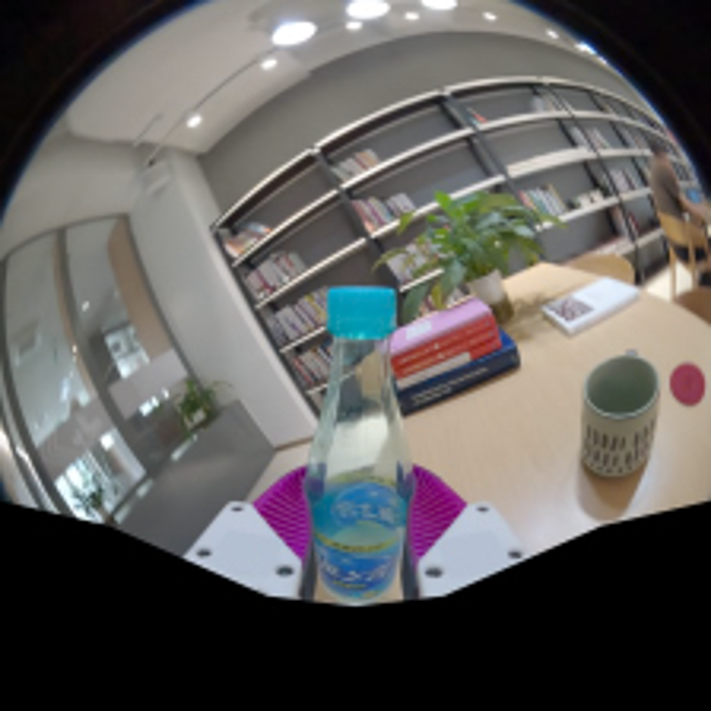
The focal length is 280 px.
front-most of the spot at pixel [455, 258], the spot at pixel [376, 280] = The spot at pixel [455, 258].
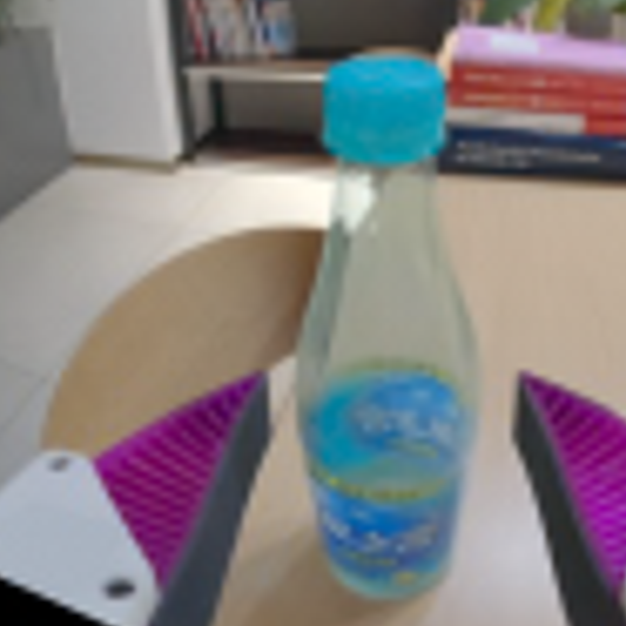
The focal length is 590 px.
front-most of the spot at pixel [232, 238], the spot at pixel [104, 77] = The spot at pixel [232, 238].
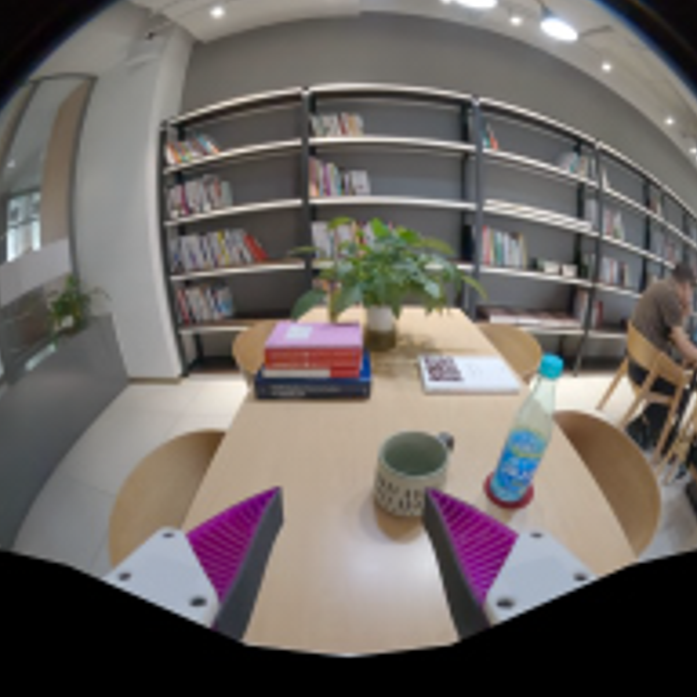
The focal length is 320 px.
front-most of the spot at pixel [306, 597], the spot at pixel [615, 408] = The spot at pixel [306, 597].
